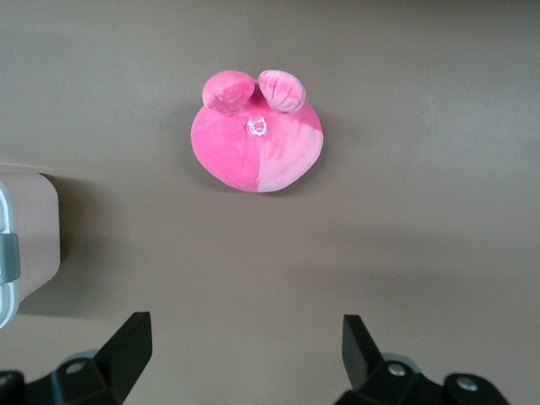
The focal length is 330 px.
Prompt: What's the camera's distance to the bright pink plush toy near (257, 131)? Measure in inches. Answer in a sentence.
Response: The bright pink plush toy near (257, 131) has a depth from the camera of 15.2 inches.

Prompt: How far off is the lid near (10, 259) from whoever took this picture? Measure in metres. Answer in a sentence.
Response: The lid near (10, 259) appears at a camera distance of 0.422 metres.

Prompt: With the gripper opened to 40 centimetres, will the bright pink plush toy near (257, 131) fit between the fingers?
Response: Yes

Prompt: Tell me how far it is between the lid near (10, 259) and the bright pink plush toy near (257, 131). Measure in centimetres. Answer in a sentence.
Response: distance from the lid near (10, 259) to the bright pink plush toy near (257, 131) is roughly 36.2 centimetres

